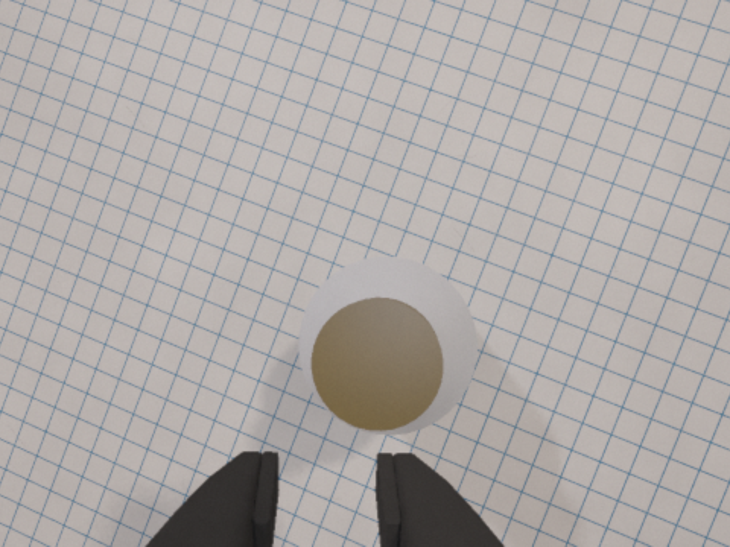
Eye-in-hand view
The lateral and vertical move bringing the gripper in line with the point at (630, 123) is 13.0 cm right and 2.4 cm up.
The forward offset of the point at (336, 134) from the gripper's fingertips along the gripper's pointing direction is 21.3 cm.
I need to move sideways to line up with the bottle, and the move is 1.3 cm right.
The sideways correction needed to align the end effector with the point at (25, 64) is 15.1 cm left.
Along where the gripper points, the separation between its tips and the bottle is 4.6 cm.
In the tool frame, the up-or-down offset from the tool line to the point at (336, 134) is 1.7 cm up.
